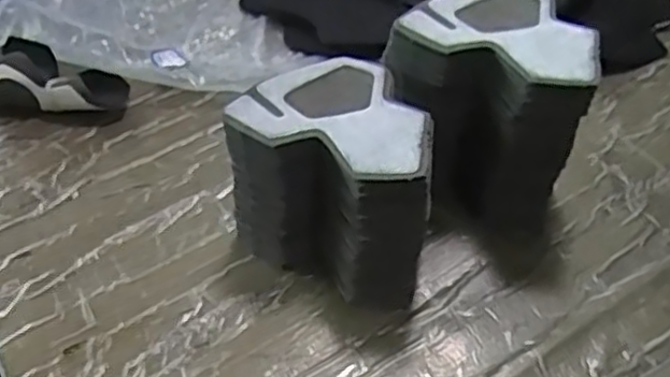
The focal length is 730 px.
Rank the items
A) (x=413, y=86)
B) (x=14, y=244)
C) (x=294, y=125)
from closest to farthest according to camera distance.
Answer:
(x=294, y=125), (x=413, y=86), (x=14, y=244)

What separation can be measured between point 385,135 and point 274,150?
0.213 feet

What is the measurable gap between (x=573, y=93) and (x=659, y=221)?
0.147m

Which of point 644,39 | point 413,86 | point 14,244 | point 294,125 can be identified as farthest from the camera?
point 644,39

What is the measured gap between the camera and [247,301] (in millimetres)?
481

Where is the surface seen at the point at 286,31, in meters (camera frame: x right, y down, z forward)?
(-0.043, -0.138, 0.642)

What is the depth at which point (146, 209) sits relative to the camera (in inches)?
21.14

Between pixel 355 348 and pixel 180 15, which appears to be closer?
pixel 355 348

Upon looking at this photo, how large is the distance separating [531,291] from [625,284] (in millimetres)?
61

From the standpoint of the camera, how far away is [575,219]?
51.5 centimetres

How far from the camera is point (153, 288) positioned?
0.491 meters

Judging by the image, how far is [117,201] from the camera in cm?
54.0

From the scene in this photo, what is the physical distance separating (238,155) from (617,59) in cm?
34.1

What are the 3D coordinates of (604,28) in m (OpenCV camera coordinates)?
(0.223, -0.132, 0.603)

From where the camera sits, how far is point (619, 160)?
54.6 cm

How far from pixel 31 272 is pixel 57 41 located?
21.1cm

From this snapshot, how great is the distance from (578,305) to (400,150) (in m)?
0.165

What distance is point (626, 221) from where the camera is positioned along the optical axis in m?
0.512

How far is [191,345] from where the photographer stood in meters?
0.464

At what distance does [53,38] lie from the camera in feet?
2.000

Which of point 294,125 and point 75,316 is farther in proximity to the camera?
point 75,316

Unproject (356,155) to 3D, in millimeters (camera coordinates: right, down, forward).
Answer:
(12, -19, 414)

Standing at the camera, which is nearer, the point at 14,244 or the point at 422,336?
the point at 422,336
